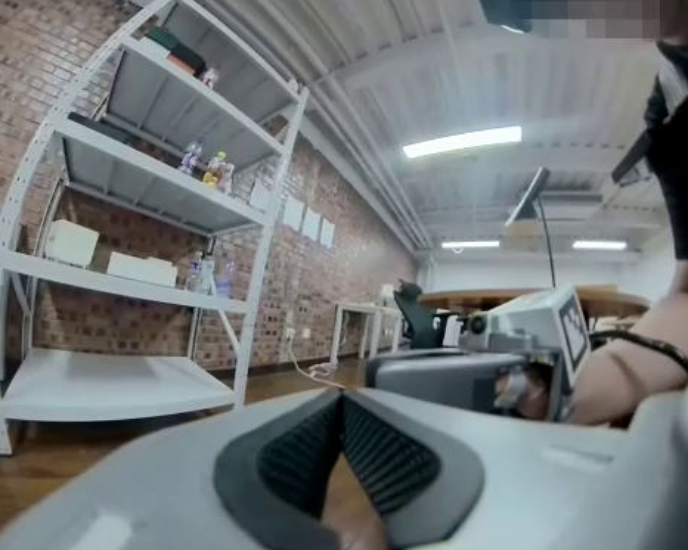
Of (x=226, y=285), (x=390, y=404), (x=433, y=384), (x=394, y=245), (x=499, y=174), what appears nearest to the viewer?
(x=390, y=404)

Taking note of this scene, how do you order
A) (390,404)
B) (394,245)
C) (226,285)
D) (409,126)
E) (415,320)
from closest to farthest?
(390,404) → (226,285) → (415,320) → (409,126) → (394,245)

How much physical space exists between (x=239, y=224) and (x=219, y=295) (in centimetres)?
40.6

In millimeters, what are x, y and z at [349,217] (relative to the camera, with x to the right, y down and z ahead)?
(69, -719, 2735)

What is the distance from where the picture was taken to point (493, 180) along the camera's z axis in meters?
2.92

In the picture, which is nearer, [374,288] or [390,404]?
[390,404]

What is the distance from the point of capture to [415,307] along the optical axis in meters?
1.83

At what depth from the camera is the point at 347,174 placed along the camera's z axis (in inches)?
107.28

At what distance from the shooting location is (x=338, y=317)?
97.46 inches

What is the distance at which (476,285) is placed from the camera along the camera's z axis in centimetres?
433.3

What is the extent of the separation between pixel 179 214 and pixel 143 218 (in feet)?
0.70

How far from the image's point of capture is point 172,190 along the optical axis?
0.75 metres

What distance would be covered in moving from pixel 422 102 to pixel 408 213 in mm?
1870

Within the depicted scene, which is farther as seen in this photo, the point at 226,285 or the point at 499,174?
the point at 499,174

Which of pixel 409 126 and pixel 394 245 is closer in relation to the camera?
pixel 409 126

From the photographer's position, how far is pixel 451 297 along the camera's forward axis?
0.68m

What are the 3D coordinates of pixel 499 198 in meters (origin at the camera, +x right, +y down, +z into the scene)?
(2.608, -1.282, 3.261)

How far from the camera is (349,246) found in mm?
2736

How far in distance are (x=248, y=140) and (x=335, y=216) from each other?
1.55 meters

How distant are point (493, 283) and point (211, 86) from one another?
5.08 metres

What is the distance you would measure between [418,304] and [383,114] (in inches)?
83.58

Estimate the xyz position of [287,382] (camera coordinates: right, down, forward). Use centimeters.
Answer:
(-43.0, 83.5, 157.8)

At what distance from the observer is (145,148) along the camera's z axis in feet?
2.95
